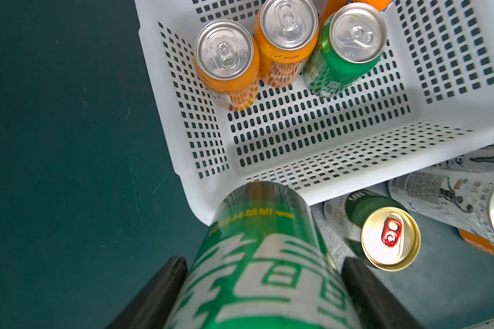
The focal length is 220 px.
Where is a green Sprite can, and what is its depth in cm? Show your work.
Location: (347, 53)
Opposite edges: (318, 39), (376, 64)
Apparent size = sqrt((376 - 318)^2 + (64 - 39)^2) = 63 px
Actual size: about 5.9 cm
Depth = focal length * actual size / apparent size = 220 * 5.9 / 63 = 20.6 cm
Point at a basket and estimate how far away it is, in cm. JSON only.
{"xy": [440, 99], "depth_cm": 29.2}
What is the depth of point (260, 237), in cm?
7.6
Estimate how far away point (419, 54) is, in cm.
29.7
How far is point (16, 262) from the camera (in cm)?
31.5
